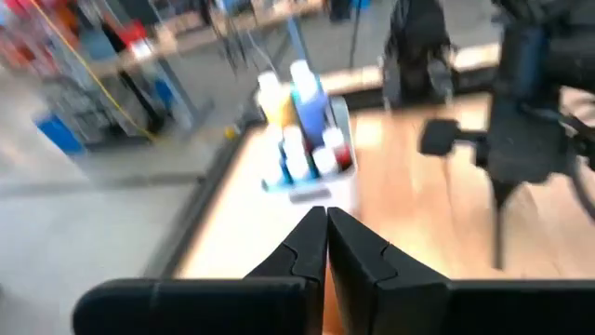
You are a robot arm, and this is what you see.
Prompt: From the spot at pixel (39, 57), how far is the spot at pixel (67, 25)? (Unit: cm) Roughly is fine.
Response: About 52 cm.

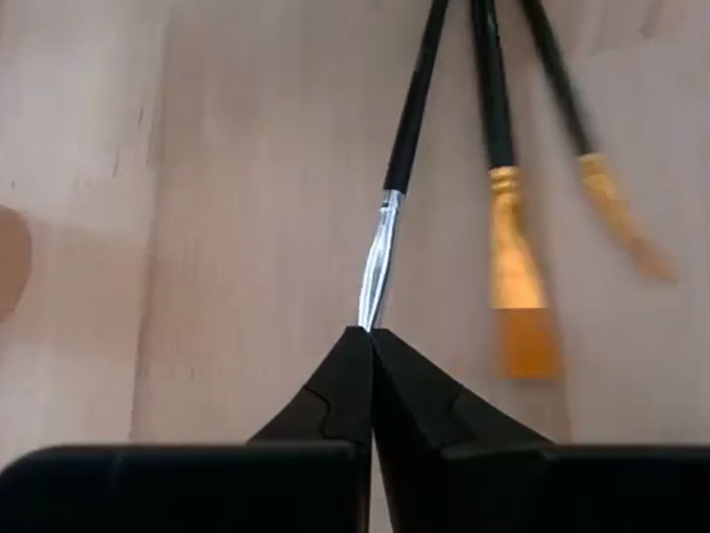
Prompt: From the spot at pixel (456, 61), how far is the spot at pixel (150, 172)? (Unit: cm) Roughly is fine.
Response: About 12 cm.

